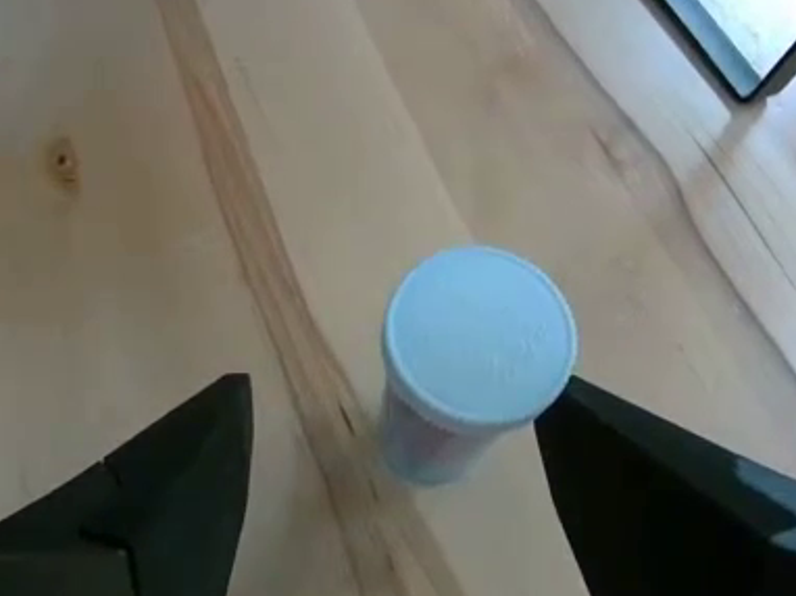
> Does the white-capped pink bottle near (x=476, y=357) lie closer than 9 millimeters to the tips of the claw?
no
